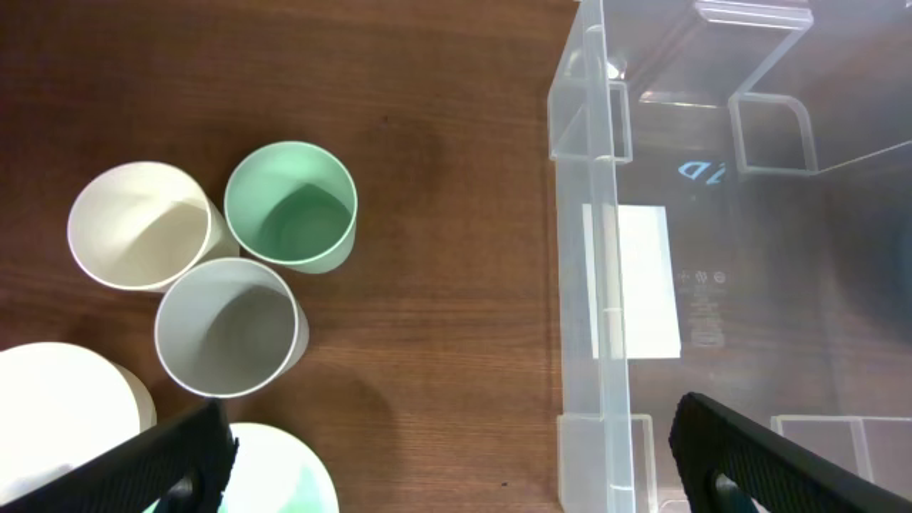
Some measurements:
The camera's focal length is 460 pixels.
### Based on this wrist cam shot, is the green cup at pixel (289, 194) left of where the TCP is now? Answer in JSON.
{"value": true}

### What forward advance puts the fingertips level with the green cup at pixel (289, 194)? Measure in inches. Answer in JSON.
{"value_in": 9.9}

